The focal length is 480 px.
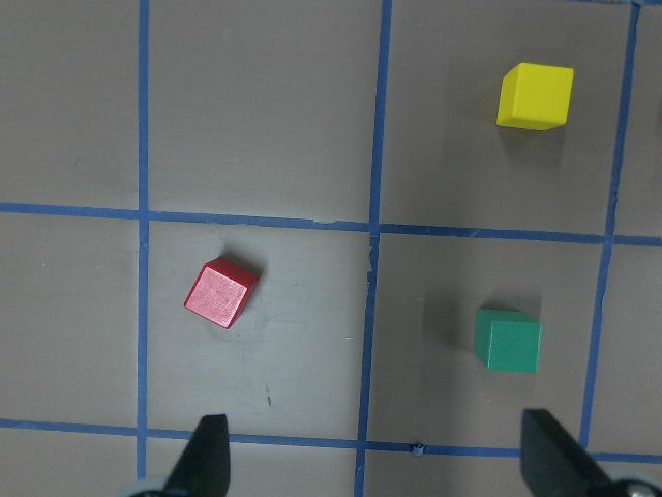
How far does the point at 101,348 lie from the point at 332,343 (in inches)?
9.73

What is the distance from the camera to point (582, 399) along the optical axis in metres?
0.51

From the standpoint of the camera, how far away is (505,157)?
48.5cm

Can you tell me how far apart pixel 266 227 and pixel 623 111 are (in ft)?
1.24

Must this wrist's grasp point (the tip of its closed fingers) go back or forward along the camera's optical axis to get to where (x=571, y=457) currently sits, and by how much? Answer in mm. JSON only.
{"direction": "back", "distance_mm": 45}

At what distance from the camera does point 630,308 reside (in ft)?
1.64

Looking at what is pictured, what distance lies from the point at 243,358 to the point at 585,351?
1.192 feet

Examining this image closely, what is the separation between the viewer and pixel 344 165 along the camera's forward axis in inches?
19.19

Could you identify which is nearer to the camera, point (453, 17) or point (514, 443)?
point (453, 17)

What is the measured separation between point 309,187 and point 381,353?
19.0cm

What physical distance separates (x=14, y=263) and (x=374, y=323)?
1.260ft

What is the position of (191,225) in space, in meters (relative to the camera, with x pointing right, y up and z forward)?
(-0.147, 0.026, 0.497)

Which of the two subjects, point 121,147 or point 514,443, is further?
point 514,443

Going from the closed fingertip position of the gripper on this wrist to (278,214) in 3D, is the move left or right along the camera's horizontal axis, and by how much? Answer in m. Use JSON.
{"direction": "left", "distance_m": 0.069}

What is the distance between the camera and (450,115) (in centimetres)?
48.1

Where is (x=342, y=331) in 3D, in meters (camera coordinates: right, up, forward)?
(0.010, -0.086, 0.508)

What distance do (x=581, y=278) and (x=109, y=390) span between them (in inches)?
20.32

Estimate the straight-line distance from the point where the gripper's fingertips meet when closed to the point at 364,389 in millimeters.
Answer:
367

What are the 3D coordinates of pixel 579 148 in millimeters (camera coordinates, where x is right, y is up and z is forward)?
(248, 103, 483)

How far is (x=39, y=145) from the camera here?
48.8cm

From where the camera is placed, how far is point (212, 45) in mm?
475

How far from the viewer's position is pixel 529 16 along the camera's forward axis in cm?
46.9

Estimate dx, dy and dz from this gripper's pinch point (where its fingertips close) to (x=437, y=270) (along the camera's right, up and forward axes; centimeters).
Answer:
(9.5, 3.6, 33.9)

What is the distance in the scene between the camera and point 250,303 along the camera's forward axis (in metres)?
0.51
